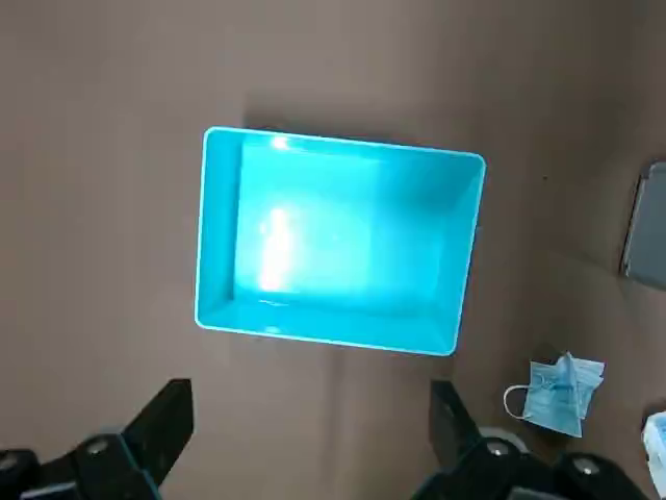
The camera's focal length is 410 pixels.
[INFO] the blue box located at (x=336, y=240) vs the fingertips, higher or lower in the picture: higher
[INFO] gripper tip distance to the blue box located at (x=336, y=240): 424 mm
